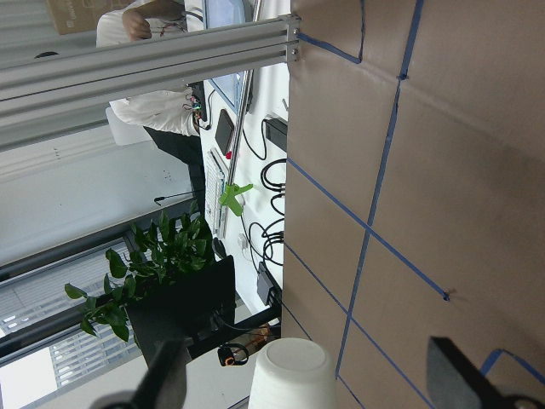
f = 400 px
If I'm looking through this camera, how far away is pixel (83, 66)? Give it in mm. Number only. 475
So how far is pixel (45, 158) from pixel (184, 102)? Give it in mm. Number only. 2270
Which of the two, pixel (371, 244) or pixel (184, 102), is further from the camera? pixel (184, 102)
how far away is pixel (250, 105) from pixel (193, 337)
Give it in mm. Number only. 747
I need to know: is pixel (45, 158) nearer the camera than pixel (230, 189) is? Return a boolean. False
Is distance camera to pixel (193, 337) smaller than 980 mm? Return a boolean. False
